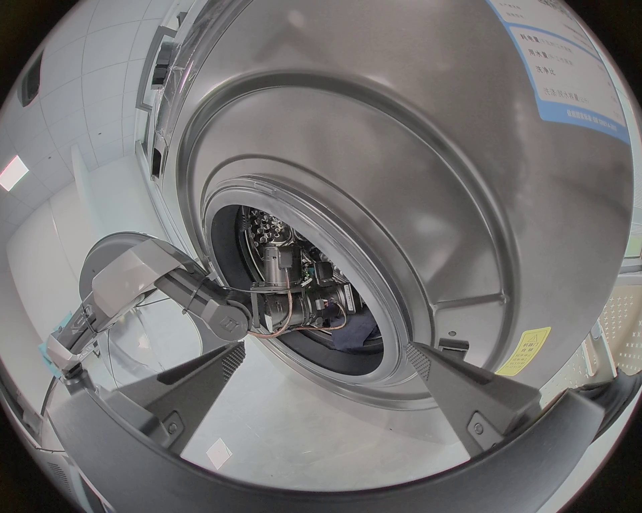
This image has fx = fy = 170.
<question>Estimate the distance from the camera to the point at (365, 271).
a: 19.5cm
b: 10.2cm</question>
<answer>b</answer>
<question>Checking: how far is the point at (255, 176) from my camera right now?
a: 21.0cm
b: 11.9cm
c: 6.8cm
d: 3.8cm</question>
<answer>b</answer>
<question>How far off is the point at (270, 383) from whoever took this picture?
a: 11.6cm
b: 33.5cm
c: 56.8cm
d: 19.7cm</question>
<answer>c</answer>
